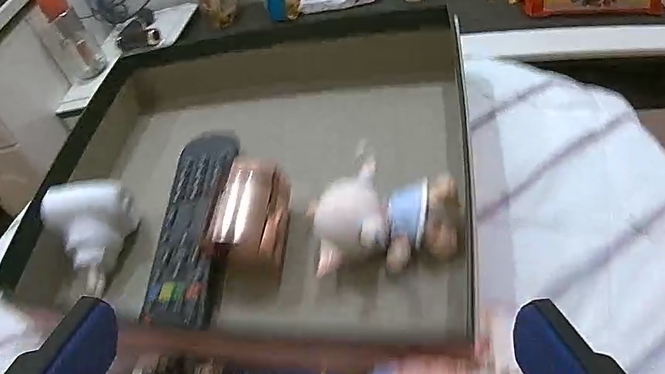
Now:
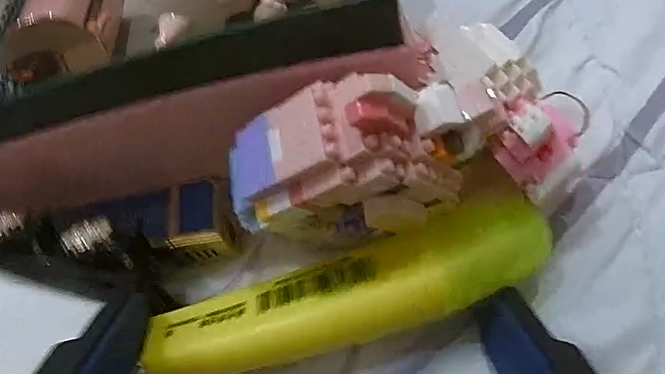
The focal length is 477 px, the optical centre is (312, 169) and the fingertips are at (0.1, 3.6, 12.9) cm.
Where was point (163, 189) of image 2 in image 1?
[317, 372]
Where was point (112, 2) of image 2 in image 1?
[279, 211]
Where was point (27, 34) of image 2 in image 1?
[217, 244]
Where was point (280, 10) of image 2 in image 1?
[406, 258]
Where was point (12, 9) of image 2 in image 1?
[188, 175]
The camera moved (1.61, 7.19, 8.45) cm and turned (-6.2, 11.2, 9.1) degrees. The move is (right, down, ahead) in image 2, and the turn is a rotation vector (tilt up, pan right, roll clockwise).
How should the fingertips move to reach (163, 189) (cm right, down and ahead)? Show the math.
In image 1: (317, 372)
Lens distortion: too large to triangulate
Depth ≈ 13.5 cm
Right of the camera ≈ -4.4 cm
Down from the camera ≈ 0.6 cm
From the fingertips = (right, down, depth) - fingertips = (-4.4, 0.6, 13.5) - (0.1, 3.6, 12.9) = (-4.5, -3.0, 0.6) cm
If I closed now, would that point be between the fingertips? no
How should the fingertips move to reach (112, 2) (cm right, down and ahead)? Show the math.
In image 1: (279, 211)
Lens distortion: too large to triangulate
Depth ≈ 16.6 cm
Right of the camera ≈ -7.8 cm
Down from the camera ≈ -6.5 cm
From the fingertips = (right, down, depth) - fingertips = (-7.8, -6.5, 16.6) - (0.1, 3.6, 12.9) = (-7.9, -10.1, 3.7) cm
If I closed now, would that point be between the fingertips? no
